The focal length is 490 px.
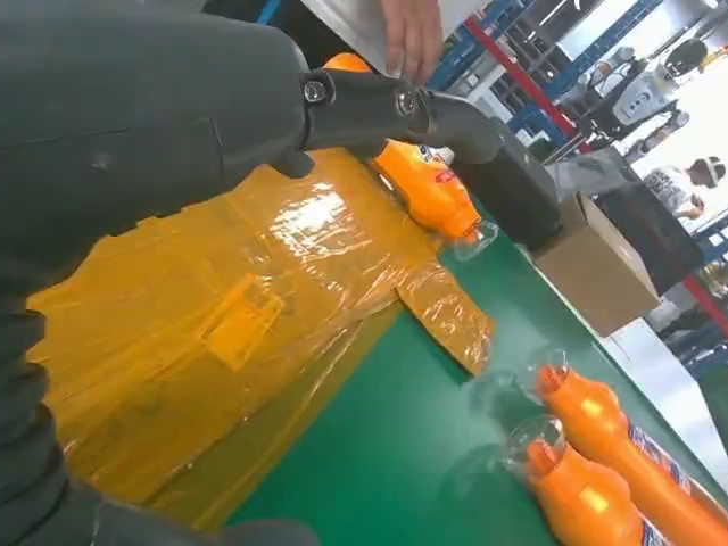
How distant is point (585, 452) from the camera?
0.505 metres

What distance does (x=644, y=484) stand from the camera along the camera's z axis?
491 mm

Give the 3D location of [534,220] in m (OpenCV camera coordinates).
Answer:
(0.320, -0.099, 0.898)

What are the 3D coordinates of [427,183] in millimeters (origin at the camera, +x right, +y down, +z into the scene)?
(77, -107, 584)

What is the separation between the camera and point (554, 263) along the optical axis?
0.906m

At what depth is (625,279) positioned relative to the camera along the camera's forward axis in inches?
34.52

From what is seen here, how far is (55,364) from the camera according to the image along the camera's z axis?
0.233 meters

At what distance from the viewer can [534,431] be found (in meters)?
0.421

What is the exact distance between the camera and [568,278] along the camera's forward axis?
90.7 centimetres

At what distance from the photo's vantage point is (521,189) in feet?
2.912

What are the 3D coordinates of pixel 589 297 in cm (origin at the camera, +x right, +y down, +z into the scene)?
(43.2, 4.7, 90.7)

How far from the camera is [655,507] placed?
0.490 metres
